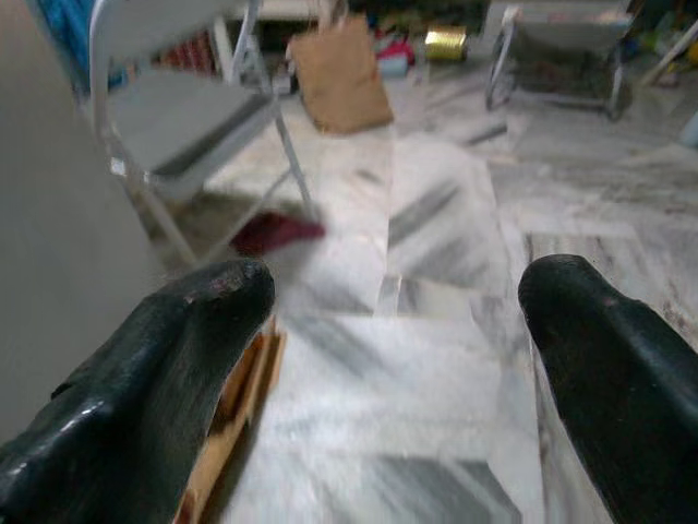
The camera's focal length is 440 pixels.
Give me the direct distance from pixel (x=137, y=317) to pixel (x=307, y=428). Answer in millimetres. Roughly 839 millimetres.
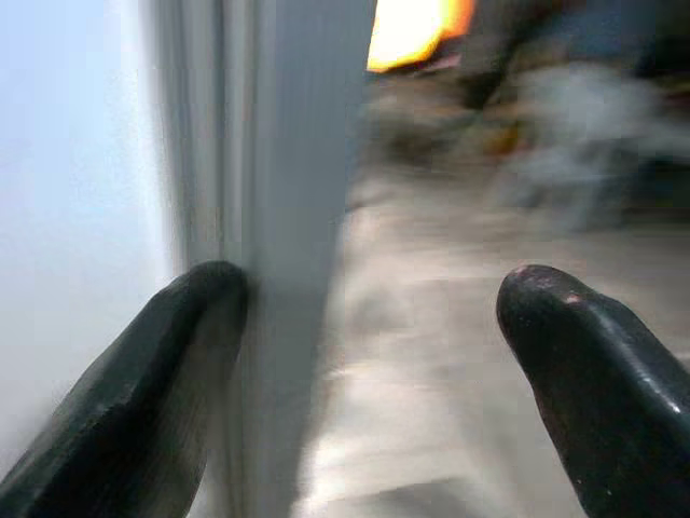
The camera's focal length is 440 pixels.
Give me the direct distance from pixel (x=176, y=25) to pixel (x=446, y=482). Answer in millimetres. Roughly 970 millimetres.
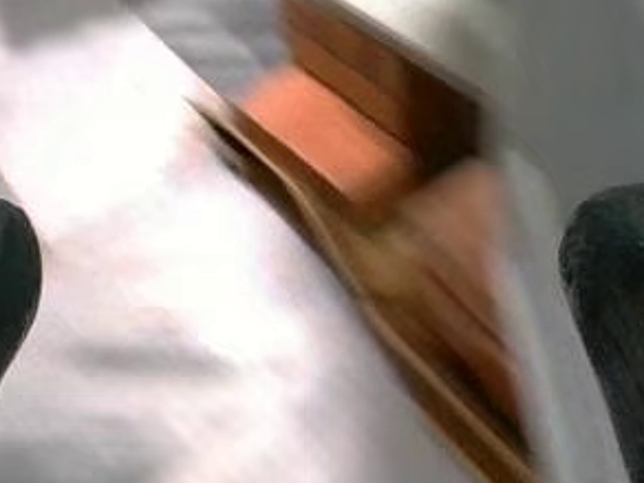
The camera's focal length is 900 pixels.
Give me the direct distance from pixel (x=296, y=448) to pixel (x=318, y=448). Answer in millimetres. Roughly 20 millimetres.
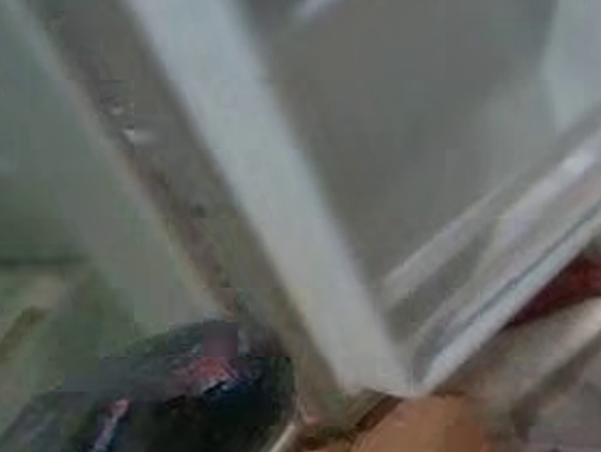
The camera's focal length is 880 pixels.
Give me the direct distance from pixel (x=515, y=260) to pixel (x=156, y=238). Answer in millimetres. Roughly 285 millimetres.
